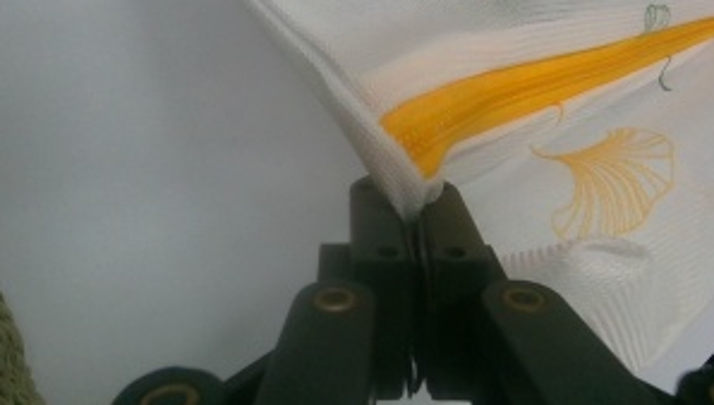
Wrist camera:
I'd like the distance from the camera to pixel (118, 133). Answer in inches.
6.0
Which one is farther, camera-wise: pixel (506, 13) or pixel (698, 216)?
pixel (698, 216)
Does pixel (418, 82) lie beyond 10 inches of the camera?
no
